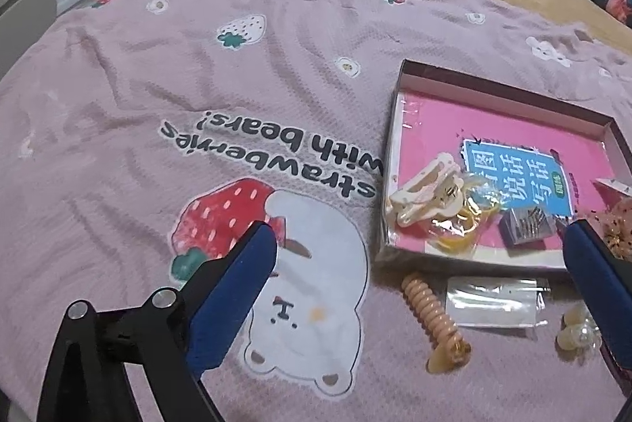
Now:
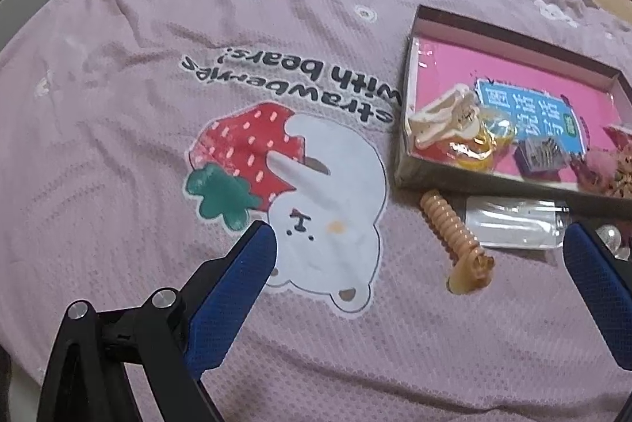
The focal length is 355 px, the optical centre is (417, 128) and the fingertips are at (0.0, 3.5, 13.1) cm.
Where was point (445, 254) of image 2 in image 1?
[425, 337]
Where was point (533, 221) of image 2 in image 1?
[514, 301]
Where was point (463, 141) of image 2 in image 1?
[445, 218]
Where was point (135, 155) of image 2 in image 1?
[119, 234]
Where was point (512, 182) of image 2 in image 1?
[493, 265]
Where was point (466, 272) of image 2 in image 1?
[444, 356]
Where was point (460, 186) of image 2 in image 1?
[441, 268]
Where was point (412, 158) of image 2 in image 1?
[392, 246]
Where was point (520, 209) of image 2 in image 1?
[501, 289]
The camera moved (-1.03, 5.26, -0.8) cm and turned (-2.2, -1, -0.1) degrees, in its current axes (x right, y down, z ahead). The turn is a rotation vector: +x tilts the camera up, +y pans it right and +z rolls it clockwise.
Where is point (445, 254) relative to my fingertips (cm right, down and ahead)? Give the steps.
Same point in image 1: (425, 337)
Lens distortion: too large to triangulate
Depth by eye ~ 23.3 cm
Right of the camera ~ 1.9 cm
Down from the camera ~ 8.7 cm
From the fingertips = (right, down, depth) - fingertips = (1.9, 8.7, 23.3) - (0.0, 3.5, 13.1) = (1.9, 5.2, 10.2) cm
Between the fingers? no
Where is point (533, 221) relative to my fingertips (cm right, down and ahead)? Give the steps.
Same point in image 1: (514, 301)
Lens distortion: too large to triangulate
Depth by eye ~ 25.3 cm
Right of the camera ~ 8.8 cm
Down from the camera ~ 7.1 cm
From the fingertips = (right, down, depth) - fingertips = (8.8, 7.1, 25.3) - (0.0, 3.5, 13.1) = (8.8, 3.6, 12.2) cm
Between the fingers? no
